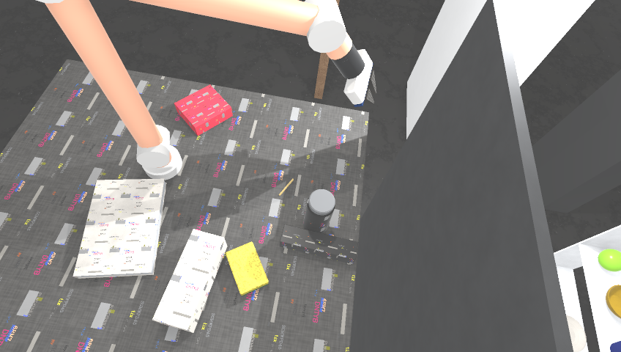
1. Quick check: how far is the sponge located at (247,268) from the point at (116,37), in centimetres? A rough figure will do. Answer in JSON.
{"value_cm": 231}
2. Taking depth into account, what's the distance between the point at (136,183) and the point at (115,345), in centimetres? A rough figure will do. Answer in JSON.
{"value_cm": 37}
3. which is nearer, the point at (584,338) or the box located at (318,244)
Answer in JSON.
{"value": "box located at (318,244)"}
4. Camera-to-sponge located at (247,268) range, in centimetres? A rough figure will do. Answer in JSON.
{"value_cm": 79}
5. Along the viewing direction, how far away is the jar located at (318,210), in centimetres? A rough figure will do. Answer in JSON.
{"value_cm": 75}
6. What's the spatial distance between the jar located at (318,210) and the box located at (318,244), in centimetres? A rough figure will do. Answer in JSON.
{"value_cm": 11}
